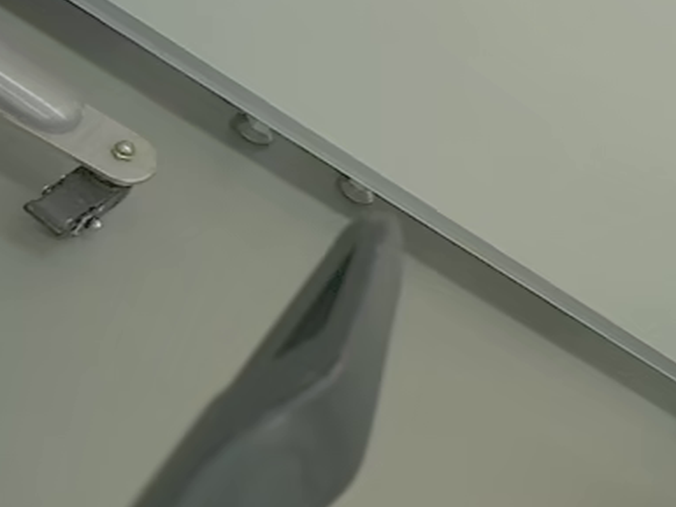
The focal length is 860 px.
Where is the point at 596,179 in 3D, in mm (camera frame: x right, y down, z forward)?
(214, -61, 683)

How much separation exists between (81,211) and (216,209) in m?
0.143

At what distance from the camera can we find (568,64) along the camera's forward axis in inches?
24.33

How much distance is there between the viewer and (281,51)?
679 millimetres

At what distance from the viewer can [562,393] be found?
819mm

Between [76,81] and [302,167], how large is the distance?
0.653ft

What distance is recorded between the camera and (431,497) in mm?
681

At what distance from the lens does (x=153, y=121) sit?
2.493ft

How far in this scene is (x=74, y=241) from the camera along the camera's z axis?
0.663 m

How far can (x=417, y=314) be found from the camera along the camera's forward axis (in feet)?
2.556

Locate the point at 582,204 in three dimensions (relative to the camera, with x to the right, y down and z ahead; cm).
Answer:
(20.8, -4.1, 70.5)

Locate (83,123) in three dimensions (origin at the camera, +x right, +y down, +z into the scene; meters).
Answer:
(-0.165, -0.089, 0.623)

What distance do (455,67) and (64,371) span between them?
0.340 m

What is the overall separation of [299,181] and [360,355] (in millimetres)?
719

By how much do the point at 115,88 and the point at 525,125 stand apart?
0.342 m

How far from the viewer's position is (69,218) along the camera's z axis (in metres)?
0.610

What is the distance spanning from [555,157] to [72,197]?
1.163 feet

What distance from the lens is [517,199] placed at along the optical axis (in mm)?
720
